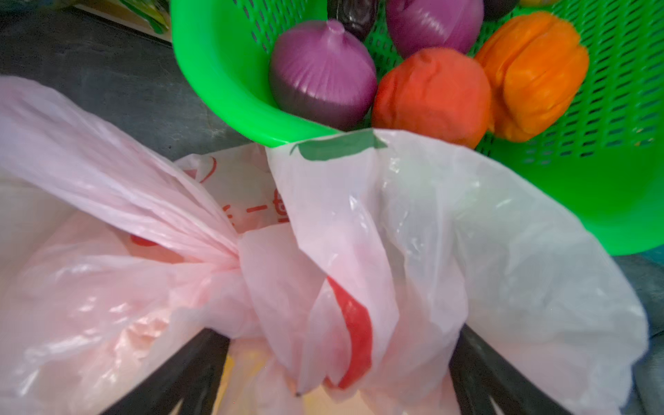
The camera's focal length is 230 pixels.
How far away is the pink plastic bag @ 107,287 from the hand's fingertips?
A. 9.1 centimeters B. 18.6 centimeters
A
